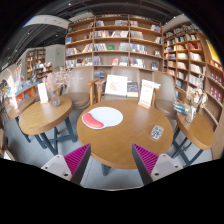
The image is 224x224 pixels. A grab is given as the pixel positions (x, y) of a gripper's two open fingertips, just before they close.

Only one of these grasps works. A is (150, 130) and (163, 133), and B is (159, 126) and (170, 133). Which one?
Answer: A

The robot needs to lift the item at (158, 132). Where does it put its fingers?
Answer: [[151, 128], [163, 135]]

